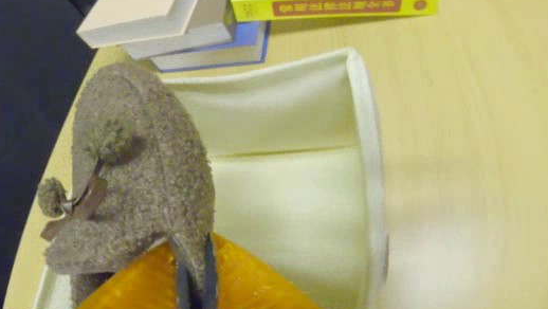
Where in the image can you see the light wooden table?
[507, 121]

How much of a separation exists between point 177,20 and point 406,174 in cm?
32.5

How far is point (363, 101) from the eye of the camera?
0.600 ft

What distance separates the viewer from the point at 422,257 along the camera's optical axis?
0.906 ft

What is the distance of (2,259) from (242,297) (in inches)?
38.80

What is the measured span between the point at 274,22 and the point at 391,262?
1.287 ft

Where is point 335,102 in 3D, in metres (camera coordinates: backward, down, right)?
(-0.236, -0.040, 0.044)

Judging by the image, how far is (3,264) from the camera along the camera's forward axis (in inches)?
27.35

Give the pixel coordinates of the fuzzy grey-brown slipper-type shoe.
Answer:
(137, 174)

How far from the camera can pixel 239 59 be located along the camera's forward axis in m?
0.426

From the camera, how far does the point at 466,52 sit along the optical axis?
1.166 ft

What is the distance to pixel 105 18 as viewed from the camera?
376 mm

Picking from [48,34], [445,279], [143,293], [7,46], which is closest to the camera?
[143,293]

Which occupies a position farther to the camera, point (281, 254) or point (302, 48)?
point (302, 48)

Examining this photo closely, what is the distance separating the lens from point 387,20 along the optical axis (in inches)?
16.15

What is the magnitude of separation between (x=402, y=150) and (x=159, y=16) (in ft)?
1.045

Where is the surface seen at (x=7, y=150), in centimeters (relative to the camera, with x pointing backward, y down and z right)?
(-68.6, 2.9, -67.0)

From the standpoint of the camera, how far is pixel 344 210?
1.014ft

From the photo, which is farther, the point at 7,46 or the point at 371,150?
the point at 7,46
